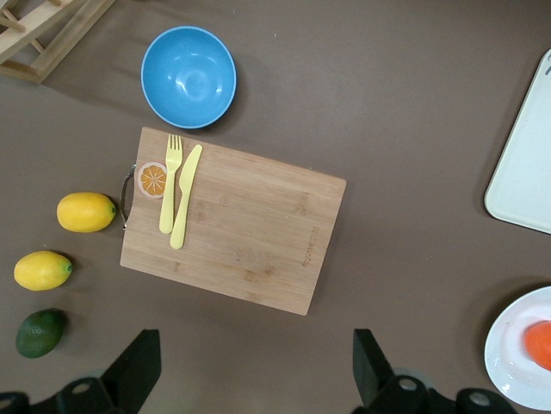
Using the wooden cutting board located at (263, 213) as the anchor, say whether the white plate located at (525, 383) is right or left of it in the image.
right
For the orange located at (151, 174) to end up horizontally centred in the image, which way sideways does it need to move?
right
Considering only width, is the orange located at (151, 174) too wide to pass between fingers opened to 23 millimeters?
yep
